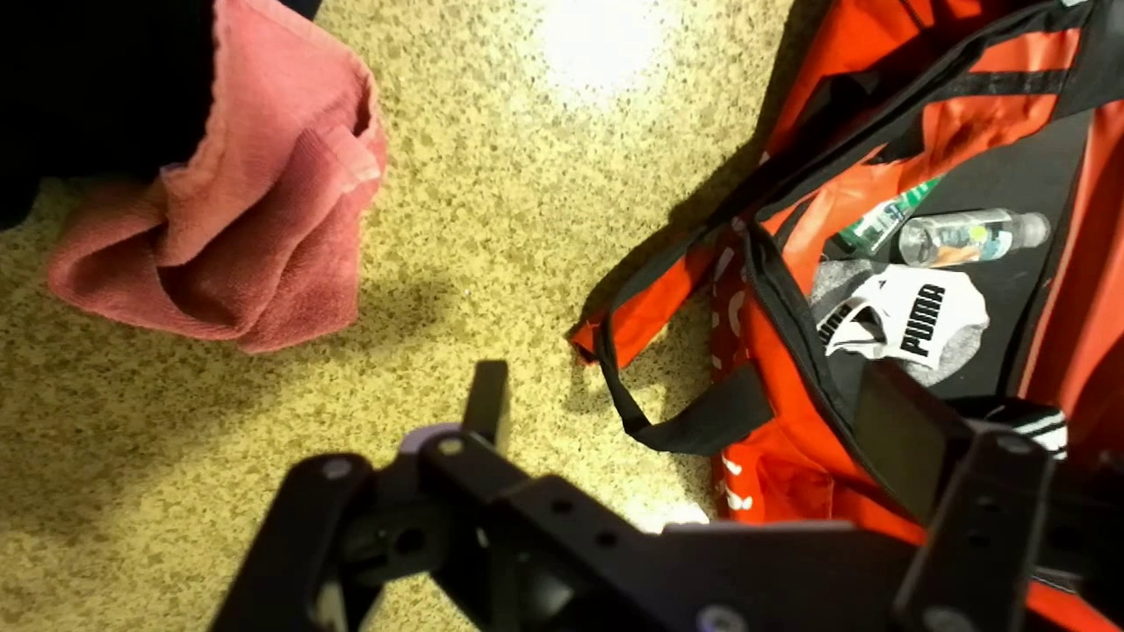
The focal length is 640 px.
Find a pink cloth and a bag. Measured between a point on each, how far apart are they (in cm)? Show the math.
Pink cloth: at (208, 255), depth ≈ 32.2 cm
Bag: at (961, 90), depth ≈ 36.1 cm
Gap across the image ≈ 41.2 cm
Depth gap = 36.1 - 32.2 = 3.9 cm
Straight-line distance = √(gap across the image² + depth gap²) = √(41.2² + 3.9²) = 41.4 cm
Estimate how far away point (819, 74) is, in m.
0.374
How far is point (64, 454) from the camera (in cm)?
38.0
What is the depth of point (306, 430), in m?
0.410
